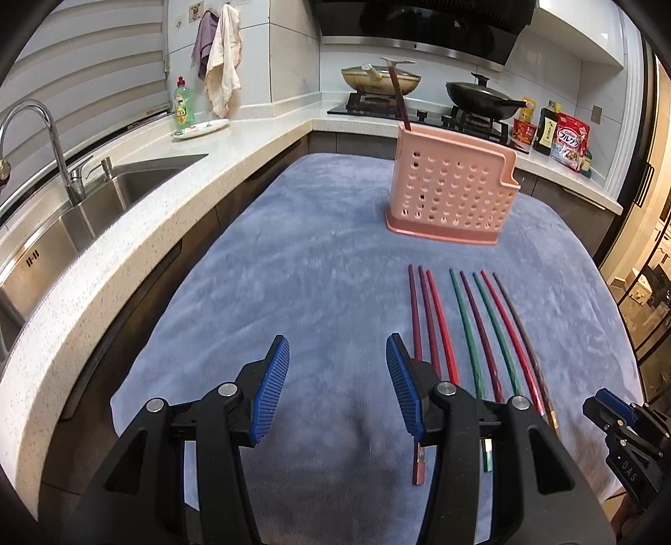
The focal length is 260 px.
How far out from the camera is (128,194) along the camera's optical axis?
20.57 inches

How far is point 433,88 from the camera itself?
0.977 m

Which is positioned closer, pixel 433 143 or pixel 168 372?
pixel 168 372

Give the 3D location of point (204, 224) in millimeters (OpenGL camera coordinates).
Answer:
(-210, 76, -368)

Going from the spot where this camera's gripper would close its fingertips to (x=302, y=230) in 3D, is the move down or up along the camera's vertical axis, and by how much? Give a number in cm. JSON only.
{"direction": "up", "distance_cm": 9.2}

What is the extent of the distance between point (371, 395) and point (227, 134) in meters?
0.707

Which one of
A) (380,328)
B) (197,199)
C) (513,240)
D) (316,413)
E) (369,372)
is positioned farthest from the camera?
(513,240)

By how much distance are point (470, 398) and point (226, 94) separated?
37.00 inches

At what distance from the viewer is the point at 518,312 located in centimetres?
25.8

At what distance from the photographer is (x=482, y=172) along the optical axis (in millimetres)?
273

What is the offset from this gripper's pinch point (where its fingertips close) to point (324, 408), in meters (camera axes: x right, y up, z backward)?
(-0.009, -0.074, -0.054)

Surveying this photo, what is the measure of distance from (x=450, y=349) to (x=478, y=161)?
22.4 centimetres

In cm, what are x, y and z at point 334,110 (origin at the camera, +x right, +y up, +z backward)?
(-0.6, 59.4, -81.2)

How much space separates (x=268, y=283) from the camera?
0.277 m

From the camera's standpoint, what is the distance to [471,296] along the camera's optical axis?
0.271 metres

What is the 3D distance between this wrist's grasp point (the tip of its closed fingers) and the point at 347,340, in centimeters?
10.5

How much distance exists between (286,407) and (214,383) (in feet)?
0.220

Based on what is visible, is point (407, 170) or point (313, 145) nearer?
point (407, 170)

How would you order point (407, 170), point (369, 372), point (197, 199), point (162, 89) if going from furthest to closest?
point (162, 89)
point (197, 199)
point (407, 170)
point (369, 372)

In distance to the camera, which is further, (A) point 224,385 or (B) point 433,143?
(B) point 433,143

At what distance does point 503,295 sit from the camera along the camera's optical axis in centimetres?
27.7

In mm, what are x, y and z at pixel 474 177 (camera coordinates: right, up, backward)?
(176, 120, -280)

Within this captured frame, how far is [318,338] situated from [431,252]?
19.4 centimetres

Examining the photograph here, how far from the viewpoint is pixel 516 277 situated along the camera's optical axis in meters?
0.301

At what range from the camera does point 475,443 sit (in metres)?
0.050

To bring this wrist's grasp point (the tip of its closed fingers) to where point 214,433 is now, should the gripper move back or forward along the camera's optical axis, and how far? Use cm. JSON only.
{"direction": "back", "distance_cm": 7.5}

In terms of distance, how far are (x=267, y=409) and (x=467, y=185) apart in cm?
33.1
